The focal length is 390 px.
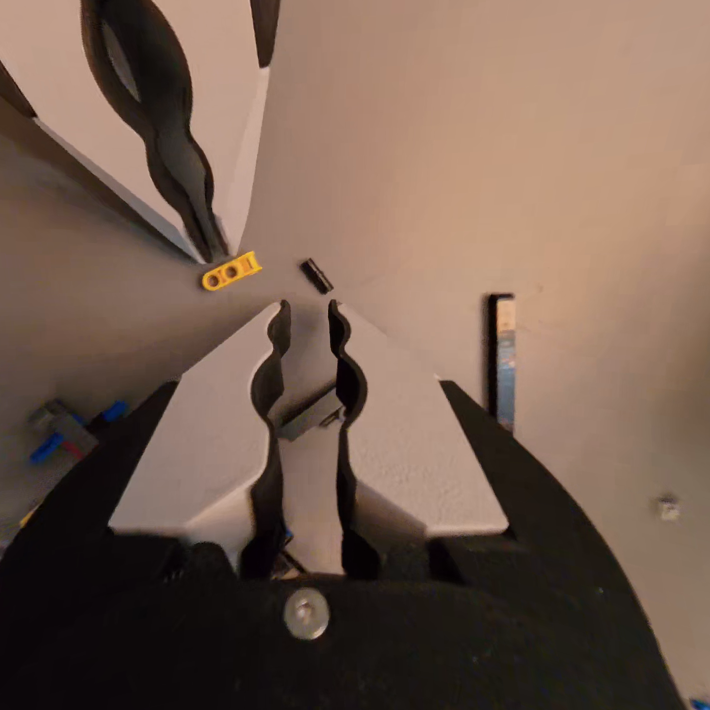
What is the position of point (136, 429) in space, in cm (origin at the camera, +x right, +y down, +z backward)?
(-4.6, 1.5, -7.6)

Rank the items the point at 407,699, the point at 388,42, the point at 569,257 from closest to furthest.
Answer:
the point at 407,699, the point at 388,42, the point at 569,257

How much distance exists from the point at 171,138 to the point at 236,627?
16.4 cm

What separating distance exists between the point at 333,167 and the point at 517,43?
0.294ft

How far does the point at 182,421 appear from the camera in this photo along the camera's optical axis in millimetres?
79

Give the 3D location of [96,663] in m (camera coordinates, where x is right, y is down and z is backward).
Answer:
(-0.030, 0.035, -0.043)

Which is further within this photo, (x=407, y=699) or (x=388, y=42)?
(x=388, y=42)

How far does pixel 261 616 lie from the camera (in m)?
0.049

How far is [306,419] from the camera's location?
0.163 meters

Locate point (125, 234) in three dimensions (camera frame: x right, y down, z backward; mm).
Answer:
(-94, -49, -146)

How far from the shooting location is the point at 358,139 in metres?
0.158

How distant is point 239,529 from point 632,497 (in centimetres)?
20.2

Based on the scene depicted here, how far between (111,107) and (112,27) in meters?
0.079

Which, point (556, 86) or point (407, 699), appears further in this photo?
point (556, 86)

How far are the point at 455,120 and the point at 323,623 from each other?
17.9cm

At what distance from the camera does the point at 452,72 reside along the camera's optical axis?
0.161 meters

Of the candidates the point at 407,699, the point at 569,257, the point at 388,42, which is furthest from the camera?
the point at 569,257

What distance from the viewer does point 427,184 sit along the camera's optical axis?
0.166m

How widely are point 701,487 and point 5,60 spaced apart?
0.993 ft

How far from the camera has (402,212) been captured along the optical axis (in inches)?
6.51

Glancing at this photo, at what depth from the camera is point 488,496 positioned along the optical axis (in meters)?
0.072

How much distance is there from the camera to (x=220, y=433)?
78 millimetres
